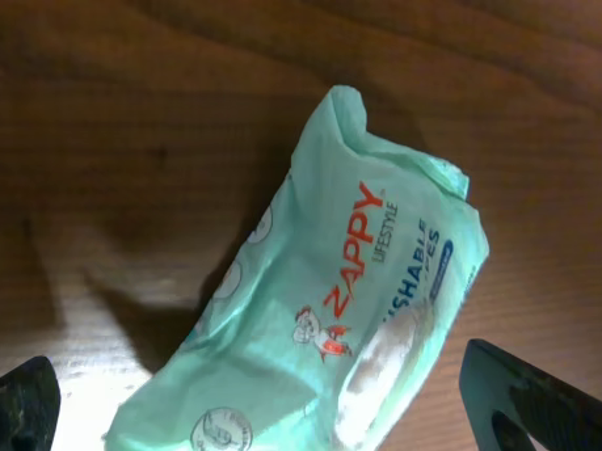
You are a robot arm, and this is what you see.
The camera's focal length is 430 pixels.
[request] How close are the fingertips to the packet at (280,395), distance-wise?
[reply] roughly 0.8 cm
